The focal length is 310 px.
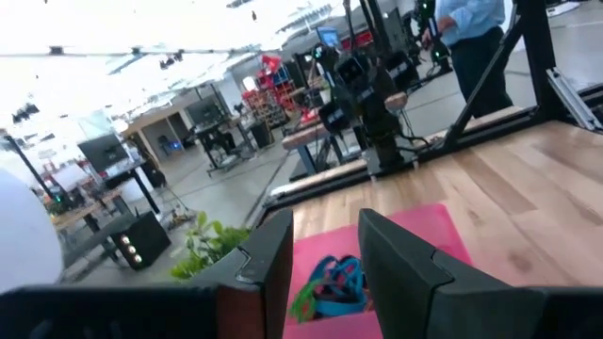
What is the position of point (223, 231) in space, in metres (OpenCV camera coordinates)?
(-0.131, 0.097, 0.500)

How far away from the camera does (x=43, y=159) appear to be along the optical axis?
11.952 ft

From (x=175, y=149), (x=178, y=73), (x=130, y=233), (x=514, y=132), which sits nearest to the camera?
(x=514, y=132)

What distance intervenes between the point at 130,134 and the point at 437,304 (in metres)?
5.682

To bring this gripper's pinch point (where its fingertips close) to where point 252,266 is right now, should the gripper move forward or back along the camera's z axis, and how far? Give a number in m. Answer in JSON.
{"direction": "back", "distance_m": 0.044}

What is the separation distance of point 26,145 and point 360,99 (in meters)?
4.528

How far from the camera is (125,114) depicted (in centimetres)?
488.7

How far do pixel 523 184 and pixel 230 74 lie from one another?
5.158 metres

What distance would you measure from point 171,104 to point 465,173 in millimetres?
5413

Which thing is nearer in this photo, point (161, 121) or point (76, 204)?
point (76, 204)

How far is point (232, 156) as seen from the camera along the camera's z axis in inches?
224.88

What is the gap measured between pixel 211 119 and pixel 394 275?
5.617 meters

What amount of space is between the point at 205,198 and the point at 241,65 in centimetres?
227.2

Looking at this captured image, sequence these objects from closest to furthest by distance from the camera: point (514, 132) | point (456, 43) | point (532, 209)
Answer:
point (532, 209) → point (514, 132) → point (456, 43)

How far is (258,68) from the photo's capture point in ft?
16.601

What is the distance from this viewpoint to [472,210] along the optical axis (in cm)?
50.0

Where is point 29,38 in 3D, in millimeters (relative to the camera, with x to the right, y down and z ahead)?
(-3126, -1529, 3450)

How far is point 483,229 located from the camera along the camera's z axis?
45.0cm

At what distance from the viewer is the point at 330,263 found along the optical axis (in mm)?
494

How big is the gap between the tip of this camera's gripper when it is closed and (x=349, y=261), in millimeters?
370

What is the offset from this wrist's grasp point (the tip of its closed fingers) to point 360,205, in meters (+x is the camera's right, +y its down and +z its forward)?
(0.117, 0.056, 0.576)

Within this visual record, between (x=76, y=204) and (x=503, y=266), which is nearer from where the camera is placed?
(x=503, y=266)

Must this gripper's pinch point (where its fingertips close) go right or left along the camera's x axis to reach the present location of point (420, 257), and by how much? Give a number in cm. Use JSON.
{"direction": "right", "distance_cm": 1.7}

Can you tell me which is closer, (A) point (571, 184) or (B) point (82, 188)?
(A) point (571, 184)

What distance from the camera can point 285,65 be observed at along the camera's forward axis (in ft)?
16.456

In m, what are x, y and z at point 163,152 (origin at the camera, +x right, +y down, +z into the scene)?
(-2.448, -0.350, 5.308)

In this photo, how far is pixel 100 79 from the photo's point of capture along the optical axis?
4.587 metres
